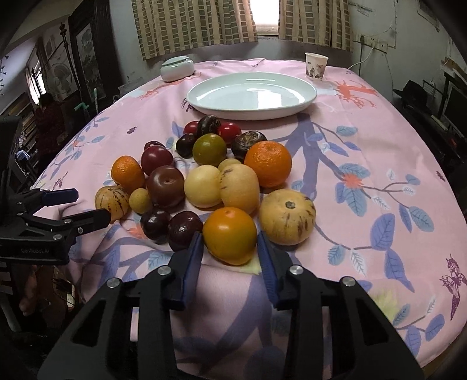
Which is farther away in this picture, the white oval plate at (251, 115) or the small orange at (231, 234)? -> the white oval plate
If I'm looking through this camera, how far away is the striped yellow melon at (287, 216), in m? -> around 0.119 metres
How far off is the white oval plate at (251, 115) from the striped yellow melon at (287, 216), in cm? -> around 17.1 centimetres
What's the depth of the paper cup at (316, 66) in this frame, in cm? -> around 38.2 centimetres
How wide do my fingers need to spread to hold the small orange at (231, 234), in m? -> around 0.036 metres
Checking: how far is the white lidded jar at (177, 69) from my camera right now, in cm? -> around 53.0 centimetres
